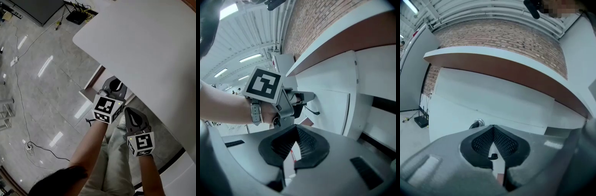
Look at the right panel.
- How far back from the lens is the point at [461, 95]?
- About 11.3 centimeters
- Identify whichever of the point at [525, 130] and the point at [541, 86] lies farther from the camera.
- The point at [525, 130]
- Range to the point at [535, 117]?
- About 11.6 centimeters
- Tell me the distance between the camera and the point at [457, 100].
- About 11.2 centimeters
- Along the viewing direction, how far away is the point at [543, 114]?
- About 11.7 centimeters
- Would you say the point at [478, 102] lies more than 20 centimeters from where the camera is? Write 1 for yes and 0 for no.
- 0
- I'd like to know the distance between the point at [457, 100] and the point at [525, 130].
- About 16.4 centimeters
